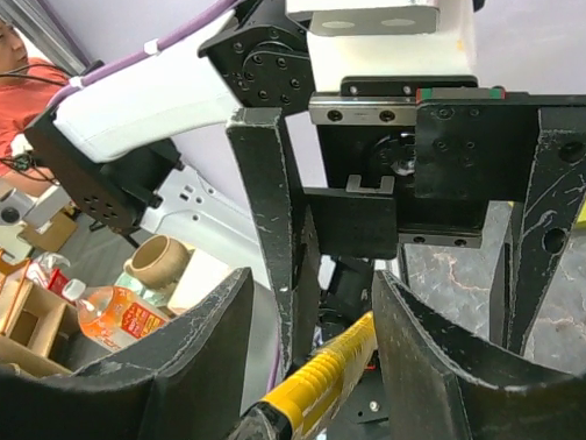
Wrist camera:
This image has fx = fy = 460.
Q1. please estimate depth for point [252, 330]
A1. 28.8 in.

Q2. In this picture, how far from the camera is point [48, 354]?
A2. 97.5 in.

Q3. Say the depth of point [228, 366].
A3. 4.3 in.

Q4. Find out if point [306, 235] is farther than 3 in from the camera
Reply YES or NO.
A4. YES.

